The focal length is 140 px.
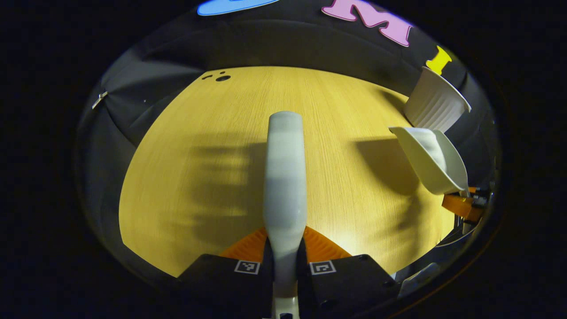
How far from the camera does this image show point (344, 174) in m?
0.202

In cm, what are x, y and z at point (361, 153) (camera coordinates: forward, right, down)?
(22.6, 13.9, -1.7)

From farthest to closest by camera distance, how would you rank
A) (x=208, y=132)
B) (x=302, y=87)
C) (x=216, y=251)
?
(x=302, y=87) > (x=208, y=132) > (x=216, y=251)

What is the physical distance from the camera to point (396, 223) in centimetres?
15.6

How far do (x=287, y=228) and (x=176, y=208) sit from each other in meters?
0.177

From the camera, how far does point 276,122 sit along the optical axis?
0.450ft

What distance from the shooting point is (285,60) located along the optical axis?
40.0cm

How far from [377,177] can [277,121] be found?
193 mm

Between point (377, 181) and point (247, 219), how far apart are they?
211 mm

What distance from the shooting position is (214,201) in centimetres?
17.1

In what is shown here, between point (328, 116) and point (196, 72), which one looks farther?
point (196, 72)

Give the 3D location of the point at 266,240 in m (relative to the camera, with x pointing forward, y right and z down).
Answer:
(0.106, -0.015, 0.077)

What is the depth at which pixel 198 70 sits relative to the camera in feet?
1.276

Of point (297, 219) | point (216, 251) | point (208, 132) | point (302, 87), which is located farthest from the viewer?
point (302, 87)

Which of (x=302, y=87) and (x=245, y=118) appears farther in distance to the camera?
(x=302, y=87)

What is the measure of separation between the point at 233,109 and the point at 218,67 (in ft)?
1.216

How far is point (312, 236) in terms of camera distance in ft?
0.362

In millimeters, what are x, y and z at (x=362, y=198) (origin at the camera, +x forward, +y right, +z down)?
(182, 117, 61)

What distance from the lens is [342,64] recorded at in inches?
15.24

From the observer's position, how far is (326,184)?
0.633 feet

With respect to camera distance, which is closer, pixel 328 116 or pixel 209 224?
pixel 209 224

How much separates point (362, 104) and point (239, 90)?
1.084 feet

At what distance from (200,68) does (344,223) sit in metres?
0.720
